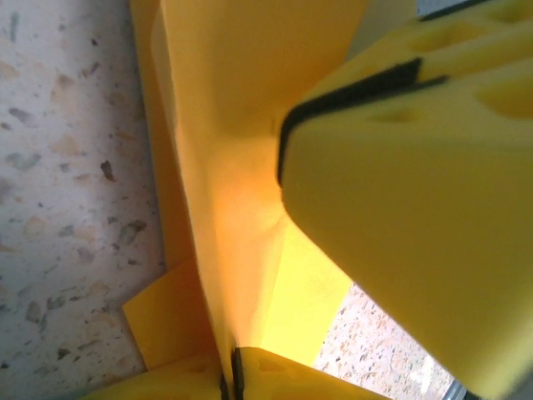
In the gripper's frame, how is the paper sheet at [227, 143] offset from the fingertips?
0.001 m to the left, then 0.053 m up, then 0.010 m forward

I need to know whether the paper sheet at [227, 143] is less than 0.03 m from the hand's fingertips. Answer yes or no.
No

